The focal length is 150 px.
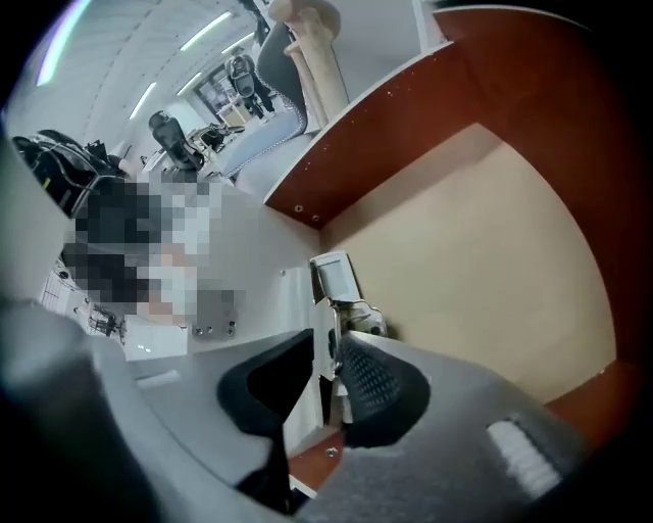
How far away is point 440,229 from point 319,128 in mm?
510

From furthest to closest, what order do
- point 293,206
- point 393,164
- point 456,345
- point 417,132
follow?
1. point 293,206
2. point 393,164
3. point 417,132
4. point 456,345

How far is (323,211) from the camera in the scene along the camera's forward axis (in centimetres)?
21.8

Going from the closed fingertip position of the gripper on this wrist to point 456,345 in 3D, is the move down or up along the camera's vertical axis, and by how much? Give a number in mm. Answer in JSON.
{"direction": "down", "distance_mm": 23}

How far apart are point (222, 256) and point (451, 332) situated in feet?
0.726

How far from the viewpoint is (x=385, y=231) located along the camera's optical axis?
16.7 centimetres

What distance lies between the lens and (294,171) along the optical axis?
0.512ft

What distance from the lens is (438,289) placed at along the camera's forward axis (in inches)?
4.66

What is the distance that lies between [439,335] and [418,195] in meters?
0.141

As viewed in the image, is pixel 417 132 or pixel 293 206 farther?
pixel 293 206

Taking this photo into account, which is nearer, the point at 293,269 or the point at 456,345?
the point at 456,345

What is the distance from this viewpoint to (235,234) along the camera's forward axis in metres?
0.151

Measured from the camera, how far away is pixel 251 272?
0.152 metres

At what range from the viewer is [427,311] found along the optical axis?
121 millimetres

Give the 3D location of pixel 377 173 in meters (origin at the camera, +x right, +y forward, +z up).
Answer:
(0.063, 0.168, 0.100)

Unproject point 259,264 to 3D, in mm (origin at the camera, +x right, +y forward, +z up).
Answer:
(-72, 161, -9)

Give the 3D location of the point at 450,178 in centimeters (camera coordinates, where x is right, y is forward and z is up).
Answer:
(12.9, 12.3, 8.0)

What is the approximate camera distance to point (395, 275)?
15.0 centimetres

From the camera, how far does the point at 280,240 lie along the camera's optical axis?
19.1cm

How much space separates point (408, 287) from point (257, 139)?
783mm

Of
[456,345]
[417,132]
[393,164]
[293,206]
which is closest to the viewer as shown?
[456,345]

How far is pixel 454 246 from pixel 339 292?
0.431 ft

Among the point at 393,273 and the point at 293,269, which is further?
the point at 293,269

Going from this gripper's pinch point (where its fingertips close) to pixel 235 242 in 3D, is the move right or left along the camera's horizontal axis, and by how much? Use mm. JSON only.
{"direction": "left", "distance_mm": 87}

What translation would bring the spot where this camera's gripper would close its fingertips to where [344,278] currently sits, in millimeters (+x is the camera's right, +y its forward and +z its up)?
(31, 81, 26)

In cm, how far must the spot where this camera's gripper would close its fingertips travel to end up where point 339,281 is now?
8.8

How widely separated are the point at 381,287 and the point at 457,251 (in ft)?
0.272
